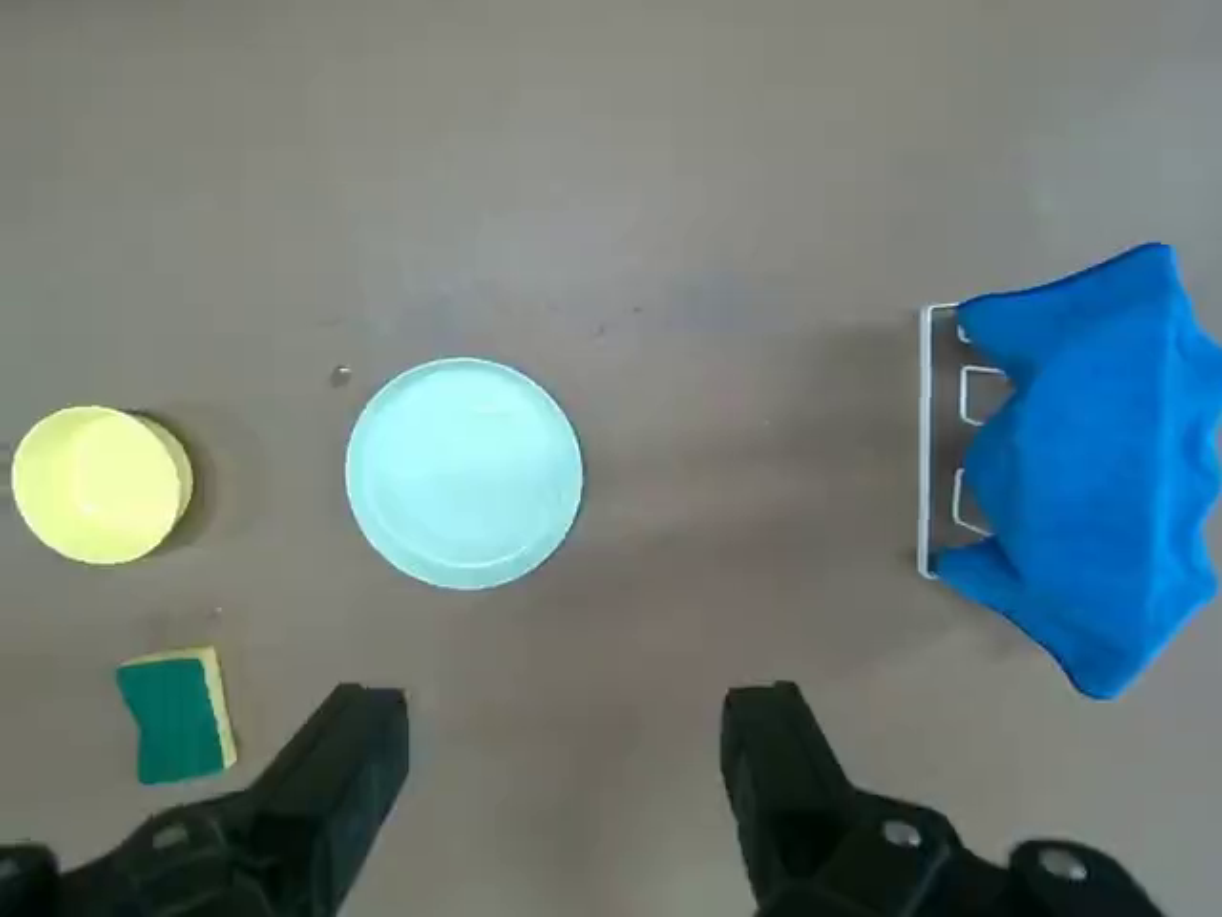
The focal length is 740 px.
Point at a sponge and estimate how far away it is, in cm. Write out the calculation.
Pixel: (172, 688)
Endpoints: (139, 722), (225, 706)
Apparent span = √((225 − 139)² + (722 − 706)²) = 87 px
Physical span ≈ 6.9 cm
Depth = focal length × physical span / apparent span = 740 × 6.9 / 87 = 58.7 cm
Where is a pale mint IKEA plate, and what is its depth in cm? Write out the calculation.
Pixel: (464, 453)
Endpoints: (346, 473), (581, 473)
Apparent span = 581 − 346 = 235 px
Physical span ≈ 18.3 cm
Depth = focal length × physical span / apparent span = 740 × 18.3 / 235 = 57.6 cm
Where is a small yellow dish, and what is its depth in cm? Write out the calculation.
Pixel: (104, 478)
Endpoints: (78, 560), (120, 412)
Apparent span = √((120 − 78)² + (560 − 412)²) = 154 px
Physical span ≈ 11.8 cm
Depth = focal length × physical span / apparent span = 740 × 11.8 / 154 = 56.7 cm
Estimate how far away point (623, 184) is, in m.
0.57
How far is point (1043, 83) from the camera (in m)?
0.57
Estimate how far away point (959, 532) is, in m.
0.63
